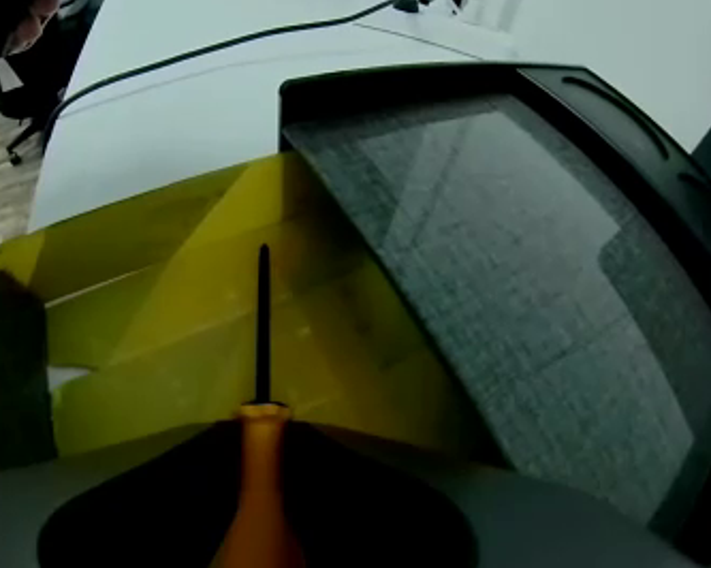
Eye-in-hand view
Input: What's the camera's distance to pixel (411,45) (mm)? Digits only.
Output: 356
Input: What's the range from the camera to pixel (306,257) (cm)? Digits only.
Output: 15.7
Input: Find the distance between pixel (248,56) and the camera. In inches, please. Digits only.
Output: 10.9
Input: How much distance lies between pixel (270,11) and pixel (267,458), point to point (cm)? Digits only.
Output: 53.5
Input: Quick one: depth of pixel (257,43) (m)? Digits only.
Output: 0.298
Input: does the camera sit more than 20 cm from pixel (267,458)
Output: no
